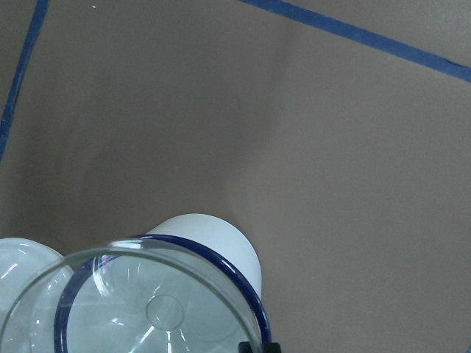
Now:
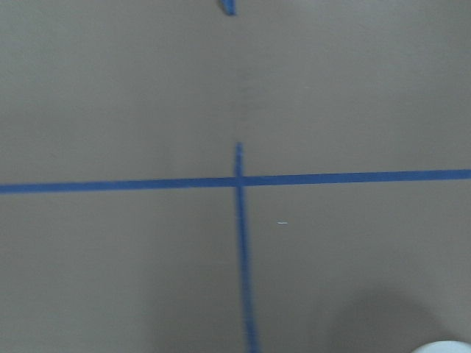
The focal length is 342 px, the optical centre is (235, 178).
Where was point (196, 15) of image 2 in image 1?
out of view
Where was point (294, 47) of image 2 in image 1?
out of view
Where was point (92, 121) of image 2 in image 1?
out of view
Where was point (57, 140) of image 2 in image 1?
out of view
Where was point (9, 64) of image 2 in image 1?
out of view
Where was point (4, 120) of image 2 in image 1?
out of view
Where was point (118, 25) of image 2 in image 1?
out of view
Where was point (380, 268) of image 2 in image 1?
[207, 116]
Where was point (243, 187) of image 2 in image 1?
out of view
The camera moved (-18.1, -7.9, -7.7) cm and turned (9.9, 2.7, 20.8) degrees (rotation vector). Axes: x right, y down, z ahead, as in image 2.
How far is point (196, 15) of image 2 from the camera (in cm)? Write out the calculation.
In image 1: out of view, so can't triangulate
Depth ≈ 35.6 cm
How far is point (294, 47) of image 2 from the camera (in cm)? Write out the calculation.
In image 1: out of view, so can't triangulate
Depth ≈ 35.0 cm
